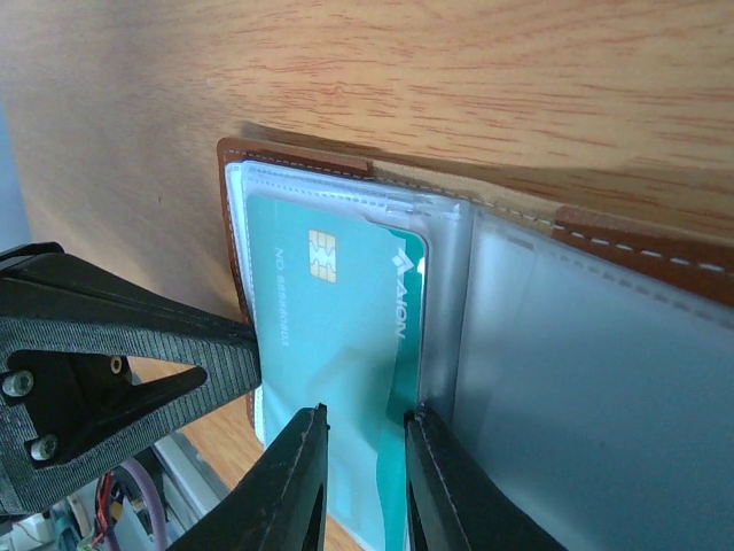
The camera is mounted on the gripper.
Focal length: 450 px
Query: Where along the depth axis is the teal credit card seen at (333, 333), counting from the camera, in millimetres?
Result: Approx. 101 mm
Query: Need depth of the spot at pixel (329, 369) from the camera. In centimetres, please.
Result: Approx. 10.6 cm
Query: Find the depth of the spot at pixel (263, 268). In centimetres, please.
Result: Approx. 11.6 cm
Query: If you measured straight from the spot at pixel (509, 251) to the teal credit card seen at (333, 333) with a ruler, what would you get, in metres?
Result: Approx. 0.045 m
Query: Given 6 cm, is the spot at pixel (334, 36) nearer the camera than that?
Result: No
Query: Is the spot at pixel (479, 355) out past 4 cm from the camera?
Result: Yes
